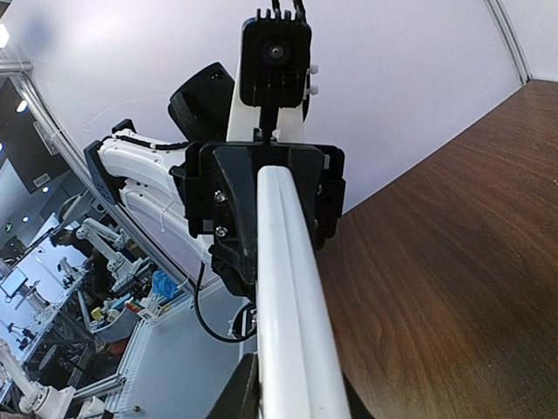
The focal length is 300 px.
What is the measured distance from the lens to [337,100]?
565mm

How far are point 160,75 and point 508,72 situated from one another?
2.715ft

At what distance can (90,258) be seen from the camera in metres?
2.916

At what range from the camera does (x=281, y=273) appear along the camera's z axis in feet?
0.267

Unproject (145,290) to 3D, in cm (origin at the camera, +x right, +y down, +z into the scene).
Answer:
(-58.8, 35.1, 113.6)

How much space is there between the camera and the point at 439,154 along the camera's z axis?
1.732ft

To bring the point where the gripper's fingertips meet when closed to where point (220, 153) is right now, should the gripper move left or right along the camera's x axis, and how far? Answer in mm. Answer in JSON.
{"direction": "left", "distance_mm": 35}

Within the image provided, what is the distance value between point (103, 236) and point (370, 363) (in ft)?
4.108

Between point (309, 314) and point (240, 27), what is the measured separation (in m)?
0.572

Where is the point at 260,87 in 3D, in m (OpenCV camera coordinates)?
(-0.012, -0.063, 0.148)

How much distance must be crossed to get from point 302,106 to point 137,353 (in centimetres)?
75.5

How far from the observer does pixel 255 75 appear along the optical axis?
14.3 cm

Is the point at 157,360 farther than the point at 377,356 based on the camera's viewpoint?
Yes

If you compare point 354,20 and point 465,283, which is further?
point 354,20

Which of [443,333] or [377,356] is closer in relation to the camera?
[443,333]

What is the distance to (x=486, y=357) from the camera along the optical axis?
0.209m

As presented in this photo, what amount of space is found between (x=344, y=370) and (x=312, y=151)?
26.9 centimetres

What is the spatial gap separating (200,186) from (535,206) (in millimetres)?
395

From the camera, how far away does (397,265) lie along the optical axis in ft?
1.276

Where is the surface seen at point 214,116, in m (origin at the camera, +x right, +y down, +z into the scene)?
(-0.055, -0.074, 0.228)

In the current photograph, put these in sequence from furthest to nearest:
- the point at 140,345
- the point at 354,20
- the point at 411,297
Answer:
the point at 140,345
the point at 354,20
the point at 411,297

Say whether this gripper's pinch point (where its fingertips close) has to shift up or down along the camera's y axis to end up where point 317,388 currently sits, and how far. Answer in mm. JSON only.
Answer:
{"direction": "up", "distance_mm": 16}

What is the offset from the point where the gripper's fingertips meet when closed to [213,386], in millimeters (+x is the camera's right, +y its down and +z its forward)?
(-114, 230, 313)

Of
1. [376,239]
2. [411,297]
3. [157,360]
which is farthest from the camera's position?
[157,360]

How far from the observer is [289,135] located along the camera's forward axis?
0.183 meters

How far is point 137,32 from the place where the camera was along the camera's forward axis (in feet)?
1.572

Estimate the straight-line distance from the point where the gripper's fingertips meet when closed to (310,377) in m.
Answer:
0.040
